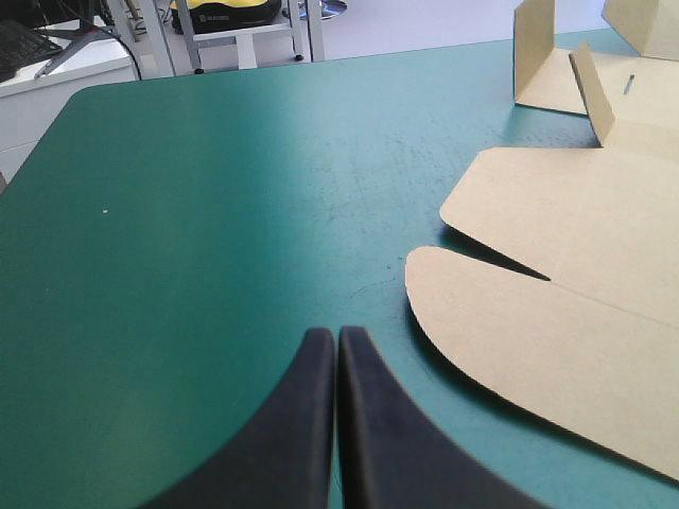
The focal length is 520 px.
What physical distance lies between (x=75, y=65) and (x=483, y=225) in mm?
1421

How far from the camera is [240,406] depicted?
31.5cm

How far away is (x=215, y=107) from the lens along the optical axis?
651mm

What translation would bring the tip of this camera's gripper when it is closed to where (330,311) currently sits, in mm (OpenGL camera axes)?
(-5, -27, -248)

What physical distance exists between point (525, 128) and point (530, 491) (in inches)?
14.97

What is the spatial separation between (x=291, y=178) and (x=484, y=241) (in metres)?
0.20

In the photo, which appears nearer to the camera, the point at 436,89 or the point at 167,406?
the point at 167,406

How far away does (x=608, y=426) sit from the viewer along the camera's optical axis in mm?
285

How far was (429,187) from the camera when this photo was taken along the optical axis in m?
0.48

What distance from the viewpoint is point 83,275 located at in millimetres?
422

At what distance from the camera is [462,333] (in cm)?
34.1

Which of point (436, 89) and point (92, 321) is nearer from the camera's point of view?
point (92, 321)

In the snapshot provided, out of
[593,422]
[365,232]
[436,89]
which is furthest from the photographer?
[436,89]

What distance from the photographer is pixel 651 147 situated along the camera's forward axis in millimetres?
496

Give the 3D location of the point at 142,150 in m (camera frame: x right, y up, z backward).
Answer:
(-0.211, 0.086, -0.579)

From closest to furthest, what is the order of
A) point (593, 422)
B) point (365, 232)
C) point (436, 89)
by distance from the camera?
1. point (593, 422)
2. point (365, 232)
3. point (436, 89)

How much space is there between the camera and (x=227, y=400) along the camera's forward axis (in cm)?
31.9

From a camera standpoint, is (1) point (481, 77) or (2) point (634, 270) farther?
(1) point (481, 77)

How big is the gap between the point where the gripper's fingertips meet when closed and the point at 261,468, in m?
0.06

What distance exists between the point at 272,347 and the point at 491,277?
16.3 cm

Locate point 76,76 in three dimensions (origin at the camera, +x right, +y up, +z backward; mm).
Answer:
(-717, 422, -1471)

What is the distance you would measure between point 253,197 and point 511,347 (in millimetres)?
266

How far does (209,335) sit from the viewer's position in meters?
0.36

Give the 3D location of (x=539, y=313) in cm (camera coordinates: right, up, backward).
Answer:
(13.5, -5.6, -35.0)

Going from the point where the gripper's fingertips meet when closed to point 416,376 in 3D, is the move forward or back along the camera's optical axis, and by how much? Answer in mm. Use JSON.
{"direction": "forward", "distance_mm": 200}

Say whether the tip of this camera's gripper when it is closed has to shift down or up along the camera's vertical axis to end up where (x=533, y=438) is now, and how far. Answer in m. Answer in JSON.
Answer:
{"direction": "down", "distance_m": 0.081}

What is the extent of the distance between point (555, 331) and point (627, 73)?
0.43 metres
